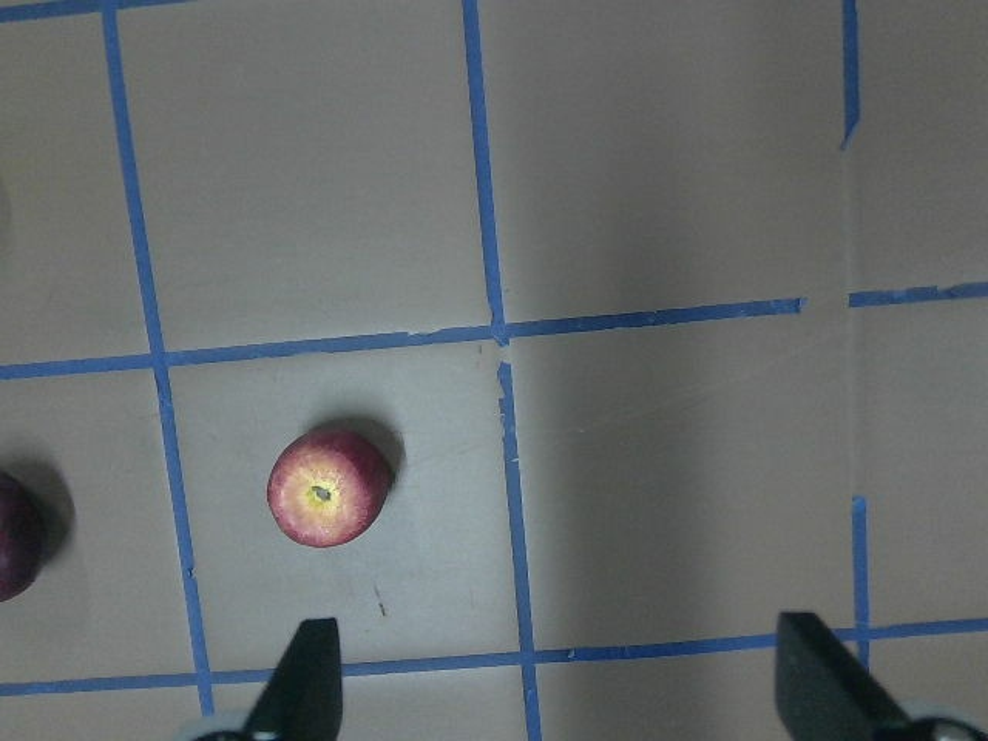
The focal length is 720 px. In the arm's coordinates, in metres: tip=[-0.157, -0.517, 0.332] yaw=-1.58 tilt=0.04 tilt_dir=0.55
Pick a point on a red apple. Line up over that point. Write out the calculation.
Red apple: pixel (331, 479)
Spot straight below the gripper: (529, 415)
Error right in the picture ≈ -0.126 m
Error up in the picture ≈ -0.029 m
Picture right, in the arm's axes = (cos(yaw), sin(yaw)) = (cos(-1.58), sin(-1.58)) = (-0.009, -1.000)
Picture up, in the arm's axes = (-sin(yaw), cos(yaw)) = (1.000, -0.009)
Move = error right × picture right + error up × picture up = -0.126 × (-0.009, -1.000) + (-0.029) × (1.000, -0.009) = (-0.028, 0.126) m
Goal = tip + move = (-0.157, -0.517) + (-0.028, 0.126) = (-0.185, -0.391) m
Length of the move = √((-0.028)² + 0.126²) = 0.129 m
Lined up to begin with (within 0.02 m)? 0.129 ≥ 0.02, so no
